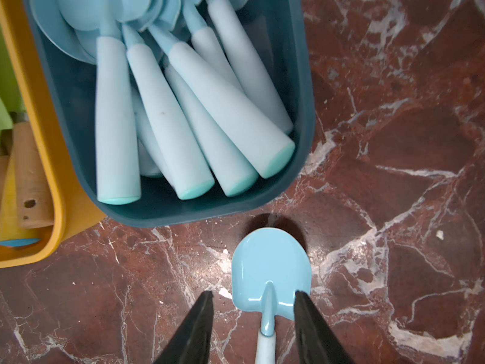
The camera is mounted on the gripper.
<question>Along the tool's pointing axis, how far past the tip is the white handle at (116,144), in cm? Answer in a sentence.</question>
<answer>The fingertips would draw even with the white handle at (116,144) after a forward move of 6.8 centimeters.</answer>
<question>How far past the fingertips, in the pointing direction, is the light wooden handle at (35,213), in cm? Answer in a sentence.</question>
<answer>The axial distance from the jaws to the light wooden handle at (35,213) is 6.6 centimeters.</answer>
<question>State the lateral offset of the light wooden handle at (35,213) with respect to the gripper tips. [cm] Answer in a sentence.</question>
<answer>The left/right gap between the gripper fingers and the light wooden handle at (35,213) measures 16.8 centimeters left.</answer>
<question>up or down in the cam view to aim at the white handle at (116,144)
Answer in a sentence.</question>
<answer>In the camera picture, the jaws need to travel toward the white handle at (116,144) by going up.</answer>
